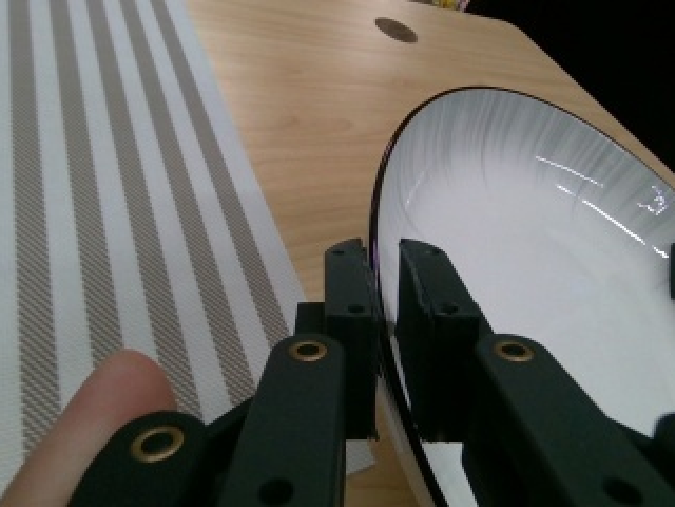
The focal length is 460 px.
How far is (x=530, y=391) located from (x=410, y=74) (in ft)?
1.338

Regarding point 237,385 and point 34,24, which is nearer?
point 237,385

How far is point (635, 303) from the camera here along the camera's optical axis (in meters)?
0.183

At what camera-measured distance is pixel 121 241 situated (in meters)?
0.208

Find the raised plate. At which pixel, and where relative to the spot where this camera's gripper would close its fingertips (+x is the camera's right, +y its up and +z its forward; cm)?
[547, 275], offset (7.3, -0.1, 6.9)

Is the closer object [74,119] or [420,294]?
[420,294]

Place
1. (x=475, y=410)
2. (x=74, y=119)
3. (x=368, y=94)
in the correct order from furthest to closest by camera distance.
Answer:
(x=368, y=94) → (x=74, y=119) → (x=475, y=410)

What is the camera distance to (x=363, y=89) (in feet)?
1.232

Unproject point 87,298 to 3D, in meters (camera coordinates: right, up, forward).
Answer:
(-0.101, -0.018, 0.186)

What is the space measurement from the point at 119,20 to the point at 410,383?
1.121ft

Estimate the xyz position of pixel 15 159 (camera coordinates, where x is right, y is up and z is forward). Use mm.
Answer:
(-152, 44, 216)

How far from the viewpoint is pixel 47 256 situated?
0.192 m

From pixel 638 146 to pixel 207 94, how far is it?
0.475 m

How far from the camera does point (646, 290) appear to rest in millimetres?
185

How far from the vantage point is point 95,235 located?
206mm

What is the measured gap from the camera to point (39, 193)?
0.209 meters

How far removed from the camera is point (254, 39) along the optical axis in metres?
0.368

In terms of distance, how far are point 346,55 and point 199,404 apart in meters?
0.332
